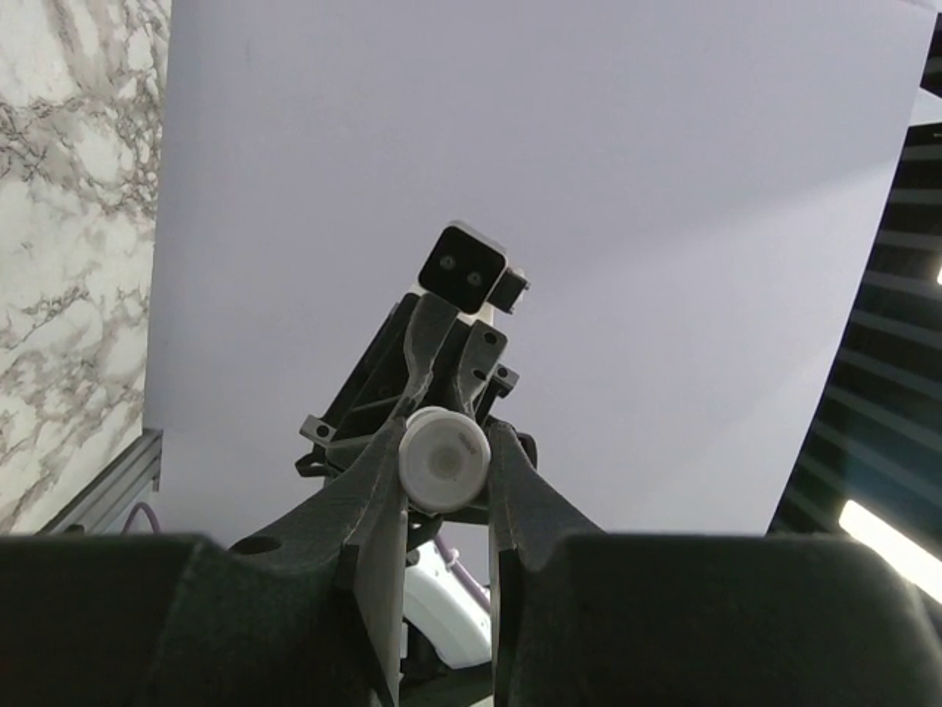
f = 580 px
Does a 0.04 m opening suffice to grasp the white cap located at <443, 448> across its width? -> yep
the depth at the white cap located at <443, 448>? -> approx. 4.6 in
